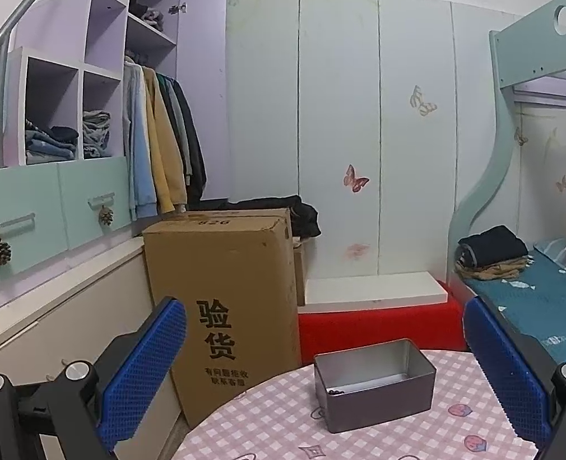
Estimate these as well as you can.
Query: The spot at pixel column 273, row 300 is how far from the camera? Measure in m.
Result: 1.05 metres
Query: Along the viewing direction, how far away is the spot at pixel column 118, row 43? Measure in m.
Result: 1.05 metres
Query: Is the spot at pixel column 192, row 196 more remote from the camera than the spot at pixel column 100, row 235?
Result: yes
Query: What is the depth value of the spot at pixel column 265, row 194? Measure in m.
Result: 1.73 metres
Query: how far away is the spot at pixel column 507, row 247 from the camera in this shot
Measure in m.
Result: 1.39 metres
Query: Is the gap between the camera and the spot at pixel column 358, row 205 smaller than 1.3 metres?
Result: no
